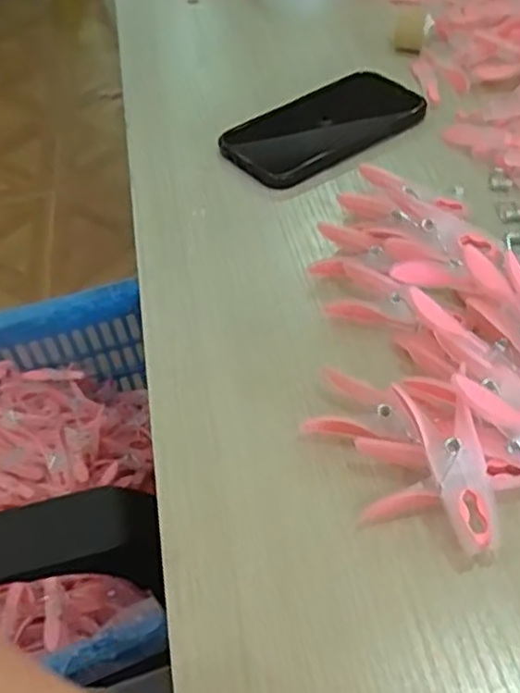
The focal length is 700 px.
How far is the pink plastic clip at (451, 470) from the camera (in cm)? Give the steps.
Opposite edges: (397, 384), (472, 555)
Actual size across the line of sight ≈ 8.0 cm
Size in the image = √((472 - 397)² + (555 - 384)²) = 187 px
Depth = focal length × actual size / size in the image = 700 × 8.0 / 187 = 29.9 cm
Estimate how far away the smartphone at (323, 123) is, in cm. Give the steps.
Opposite edges: (239, 167), (409, 89)
Actual size across the line of sight ≈ 14.0 cm
Size in the image = √((409 - 239)² + (167 - 89)²) = 187 px
Depth = focal length × actual size / size in the image = 700 × 14.0 / 187 = 52.4 cm
